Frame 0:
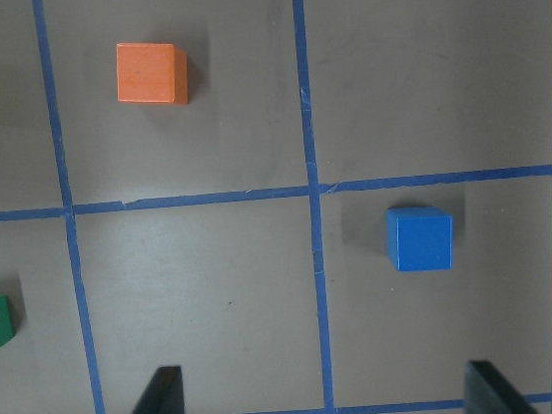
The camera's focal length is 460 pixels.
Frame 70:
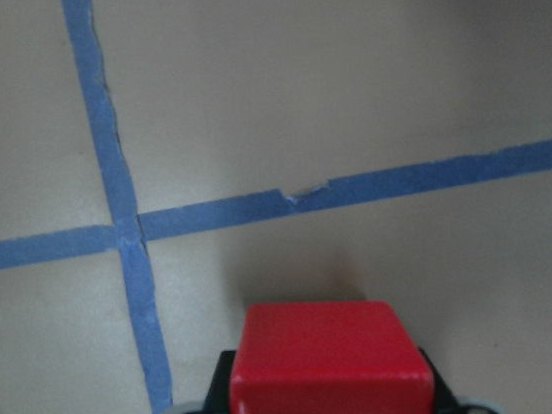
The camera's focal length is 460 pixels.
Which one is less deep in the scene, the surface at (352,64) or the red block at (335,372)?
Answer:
The red block at (335,372).
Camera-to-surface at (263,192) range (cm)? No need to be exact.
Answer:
16 centimeters.
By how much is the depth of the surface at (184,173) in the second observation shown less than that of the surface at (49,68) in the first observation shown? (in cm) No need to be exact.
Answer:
29 centimeters.
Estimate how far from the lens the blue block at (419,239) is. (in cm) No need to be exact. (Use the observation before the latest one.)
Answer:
41 centimeters.
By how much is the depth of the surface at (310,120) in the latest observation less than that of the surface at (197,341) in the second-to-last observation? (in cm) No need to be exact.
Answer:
33 centimeters.
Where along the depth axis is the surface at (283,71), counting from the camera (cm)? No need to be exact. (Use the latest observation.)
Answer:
15 centimeters.
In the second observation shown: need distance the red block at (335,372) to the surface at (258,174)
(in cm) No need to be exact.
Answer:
7 centimeters.
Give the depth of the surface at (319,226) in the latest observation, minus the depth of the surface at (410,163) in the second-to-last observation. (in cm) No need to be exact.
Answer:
-29 centimeters.
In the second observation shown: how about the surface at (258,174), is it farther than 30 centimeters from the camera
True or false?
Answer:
False.
